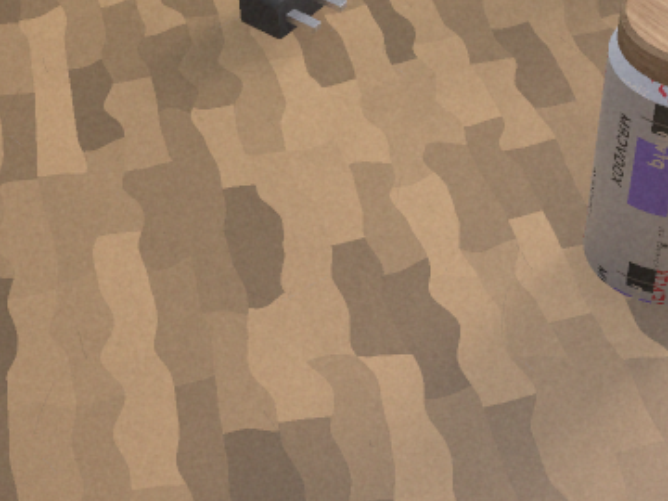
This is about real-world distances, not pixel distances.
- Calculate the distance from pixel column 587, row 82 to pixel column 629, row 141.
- about 16.6cm
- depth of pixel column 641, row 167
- about 53.5cm
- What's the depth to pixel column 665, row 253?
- about 56.1cm
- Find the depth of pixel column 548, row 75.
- about 69.6cm
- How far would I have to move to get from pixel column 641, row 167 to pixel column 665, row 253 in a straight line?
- about 4.4cm
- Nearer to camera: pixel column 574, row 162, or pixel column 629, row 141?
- pixel column 629, row 141
